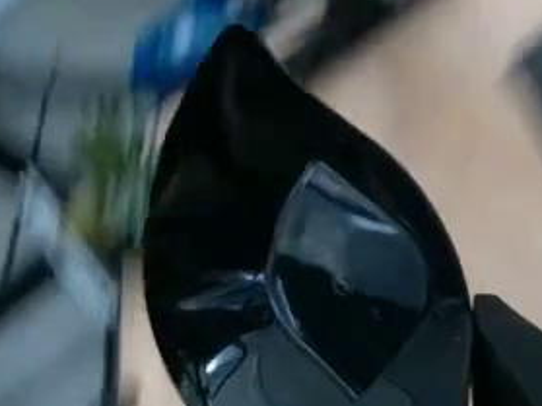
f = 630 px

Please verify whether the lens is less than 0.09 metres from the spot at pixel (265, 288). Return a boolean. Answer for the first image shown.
false
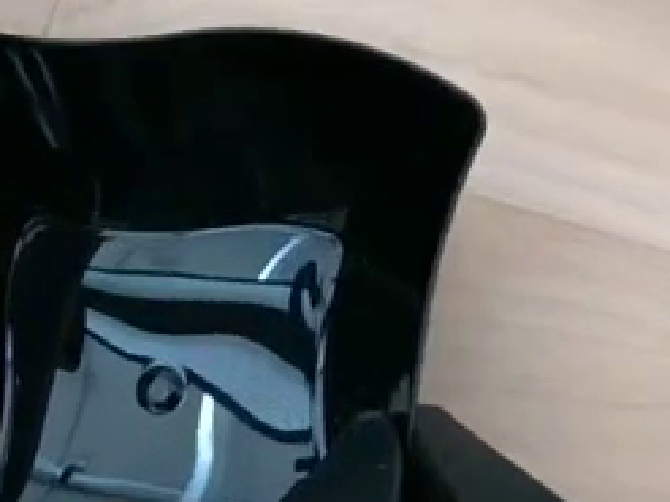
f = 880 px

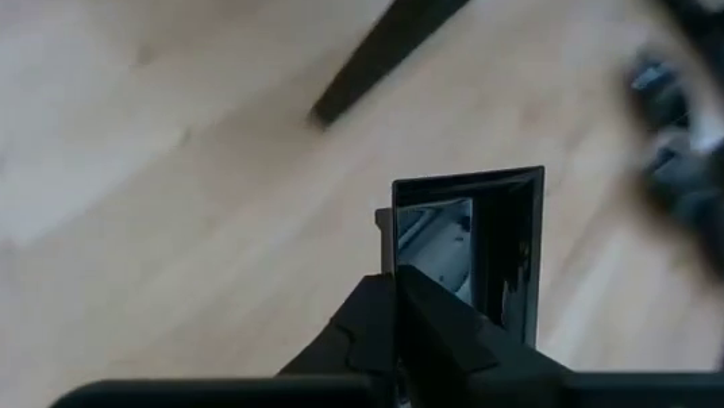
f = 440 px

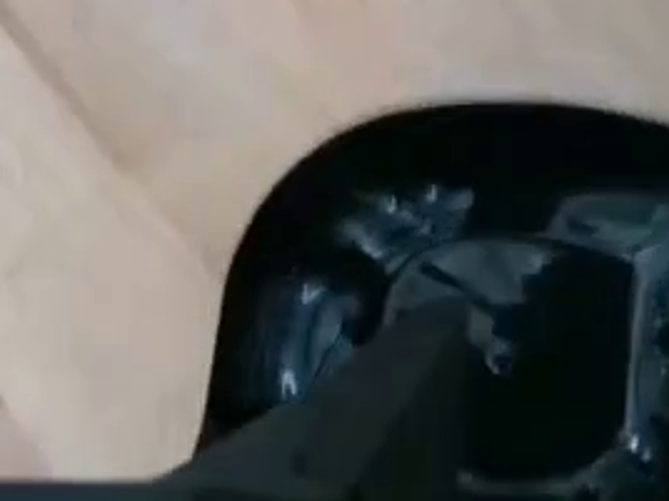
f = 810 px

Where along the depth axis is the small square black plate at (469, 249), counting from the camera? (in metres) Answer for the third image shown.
roughly 0.122 metres
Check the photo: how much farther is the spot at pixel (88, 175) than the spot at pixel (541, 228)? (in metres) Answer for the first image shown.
roughly 0.246 metres
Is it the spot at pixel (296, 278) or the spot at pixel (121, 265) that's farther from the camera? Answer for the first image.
the spot at pixel (121, 265)
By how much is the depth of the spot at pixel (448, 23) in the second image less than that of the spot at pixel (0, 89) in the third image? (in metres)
0.047 metres
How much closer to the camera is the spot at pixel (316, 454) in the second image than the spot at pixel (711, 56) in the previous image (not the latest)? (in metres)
0.437 metres
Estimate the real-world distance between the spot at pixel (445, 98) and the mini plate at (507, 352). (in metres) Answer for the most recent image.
roughly 0.055 metres
